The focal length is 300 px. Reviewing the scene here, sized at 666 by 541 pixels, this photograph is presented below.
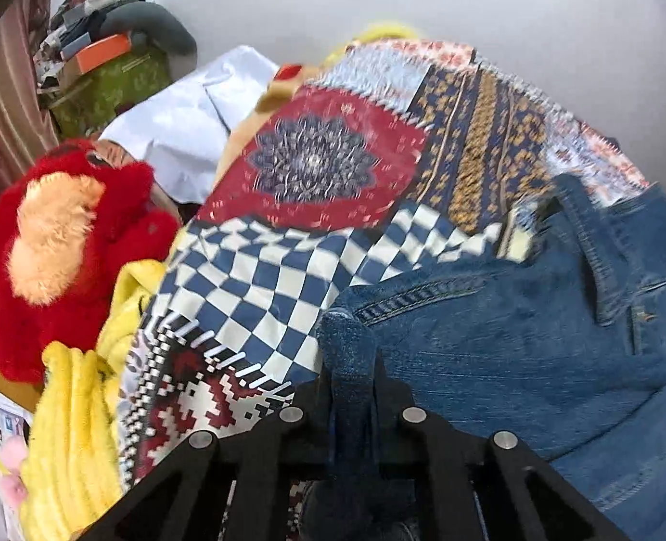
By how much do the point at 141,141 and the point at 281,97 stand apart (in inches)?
8.73

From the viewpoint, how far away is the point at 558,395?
0.118m

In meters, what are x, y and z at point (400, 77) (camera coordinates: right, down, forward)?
(0.081, -0.250, 0.315)

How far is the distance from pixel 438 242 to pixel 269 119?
0.210m

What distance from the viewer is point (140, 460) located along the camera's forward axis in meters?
0.089

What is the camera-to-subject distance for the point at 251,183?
239 mm

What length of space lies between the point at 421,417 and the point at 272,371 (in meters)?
0.091

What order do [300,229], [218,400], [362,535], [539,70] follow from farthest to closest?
[539,70]
[300,229]
[218,400]
[362,535]

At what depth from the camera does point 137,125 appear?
15.08 inches

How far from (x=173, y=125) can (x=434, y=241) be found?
0.465 meters

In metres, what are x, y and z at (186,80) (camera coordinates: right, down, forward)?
(-0.332, -0.425, 0.499)

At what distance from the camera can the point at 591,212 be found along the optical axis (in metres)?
0.139

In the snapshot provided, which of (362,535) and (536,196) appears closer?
(362,535)

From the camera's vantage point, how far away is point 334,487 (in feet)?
0.284

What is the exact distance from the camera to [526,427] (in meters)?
0.115

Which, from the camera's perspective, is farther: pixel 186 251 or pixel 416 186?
pixel 416 186

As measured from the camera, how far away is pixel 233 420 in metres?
0.131

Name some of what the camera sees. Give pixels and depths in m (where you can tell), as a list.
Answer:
- blue denim jacket [545, 348]: 0.128 m
- patchwork bedspread [333, 175]: 0.259 m
- yellow blanket [74, 434]
